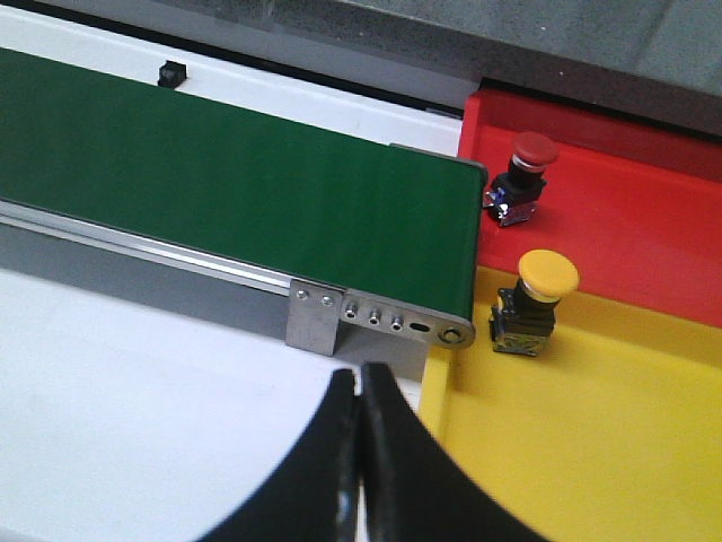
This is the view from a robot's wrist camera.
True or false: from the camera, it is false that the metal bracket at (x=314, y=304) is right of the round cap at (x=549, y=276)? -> True.
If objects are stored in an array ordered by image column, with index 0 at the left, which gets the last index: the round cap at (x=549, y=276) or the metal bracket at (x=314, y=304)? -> The round cap.
